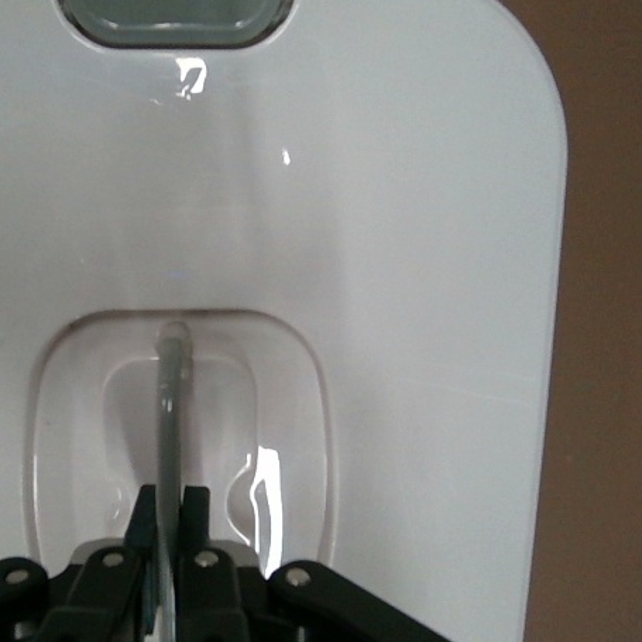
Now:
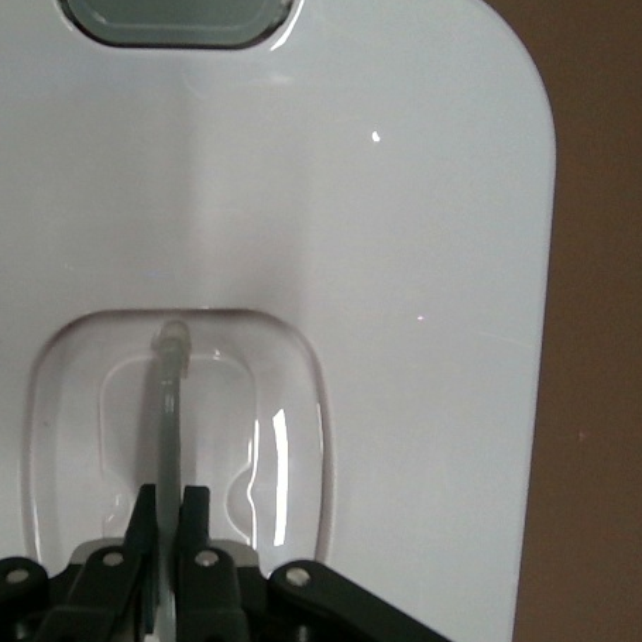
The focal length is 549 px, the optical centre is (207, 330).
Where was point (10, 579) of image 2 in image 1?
on the gripper
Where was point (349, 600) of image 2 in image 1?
on the gripper
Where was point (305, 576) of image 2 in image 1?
on the gripper
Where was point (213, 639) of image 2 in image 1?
on the gripper
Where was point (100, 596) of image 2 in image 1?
on the gripper
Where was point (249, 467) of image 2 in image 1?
moved
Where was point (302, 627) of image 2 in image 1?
on the gripper
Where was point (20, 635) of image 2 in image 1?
on the gripper
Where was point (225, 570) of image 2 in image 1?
on the gripper
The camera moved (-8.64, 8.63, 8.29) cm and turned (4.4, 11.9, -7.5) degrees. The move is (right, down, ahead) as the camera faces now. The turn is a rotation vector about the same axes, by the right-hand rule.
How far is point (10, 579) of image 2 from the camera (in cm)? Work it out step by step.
In image 1: it moves with the camera, so can't triangulate
Estimated depth ~ 10.9 cm
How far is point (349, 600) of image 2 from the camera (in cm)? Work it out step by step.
In image 1: it moves with the camera, so can't triangulate
Estimated depth ~ 10.3 cm
